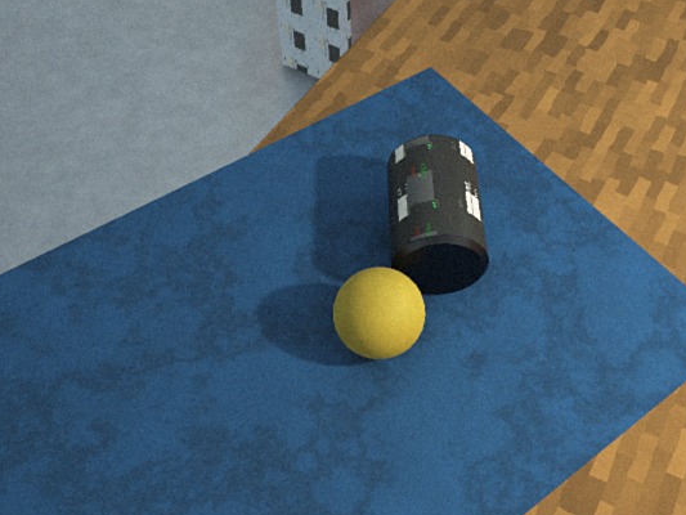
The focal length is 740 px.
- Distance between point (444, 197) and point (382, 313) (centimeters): 10.5 centimetres
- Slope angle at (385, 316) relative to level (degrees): 37 deg
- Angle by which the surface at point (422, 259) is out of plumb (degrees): 0 deg
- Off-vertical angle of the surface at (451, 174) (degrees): 74 deg
